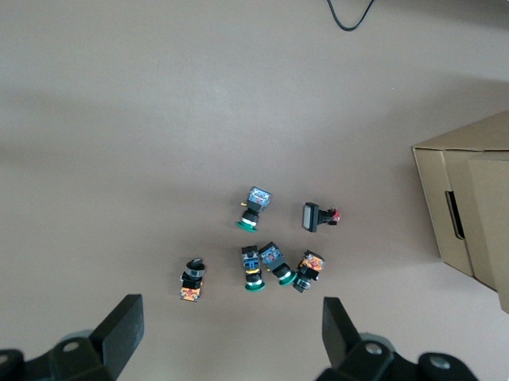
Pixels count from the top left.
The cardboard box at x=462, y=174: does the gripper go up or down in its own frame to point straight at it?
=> up
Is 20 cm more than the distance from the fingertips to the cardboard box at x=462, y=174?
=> no
